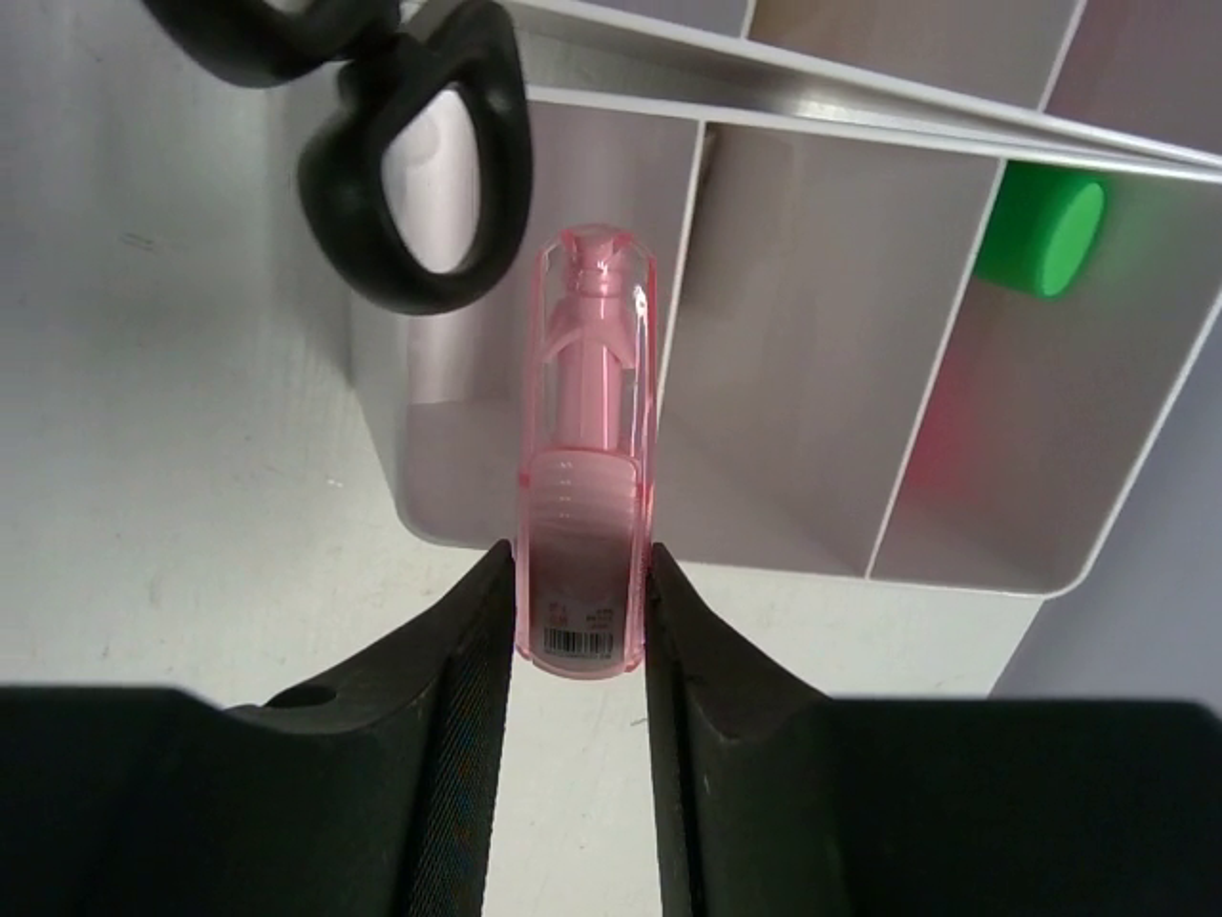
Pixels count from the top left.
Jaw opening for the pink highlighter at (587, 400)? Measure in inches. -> 0.9 inches
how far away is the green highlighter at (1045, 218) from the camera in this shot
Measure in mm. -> 156 millimetres
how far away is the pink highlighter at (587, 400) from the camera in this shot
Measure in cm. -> 13.2 centimetres
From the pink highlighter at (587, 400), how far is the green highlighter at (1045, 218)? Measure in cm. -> 10.7 centimetres
